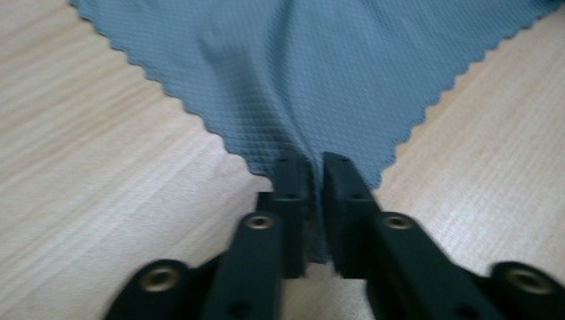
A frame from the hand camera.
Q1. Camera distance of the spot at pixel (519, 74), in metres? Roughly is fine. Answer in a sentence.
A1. The spot at pixel (519, 74) has a depth from the camera of 0.15 metres.

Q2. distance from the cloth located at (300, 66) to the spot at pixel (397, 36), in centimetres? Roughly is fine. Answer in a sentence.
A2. The distance from the cloth located at (300, 66) to the spot at pixel (397, 36) is 6 centimetres.

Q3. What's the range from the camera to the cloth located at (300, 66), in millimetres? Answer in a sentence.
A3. The cloth located at (300, 66) sits 131 millimetres from the camera.

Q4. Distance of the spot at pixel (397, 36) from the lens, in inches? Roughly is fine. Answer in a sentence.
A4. From where the picture was taken, the spot at pixel (397, 36) is about 6 inches away.

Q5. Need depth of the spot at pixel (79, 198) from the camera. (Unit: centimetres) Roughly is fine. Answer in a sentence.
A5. The spot at pixel (79, 198) lies at roughly 11 centimetres from the camera.

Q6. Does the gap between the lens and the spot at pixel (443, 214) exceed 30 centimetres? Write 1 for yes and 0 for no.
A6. 0

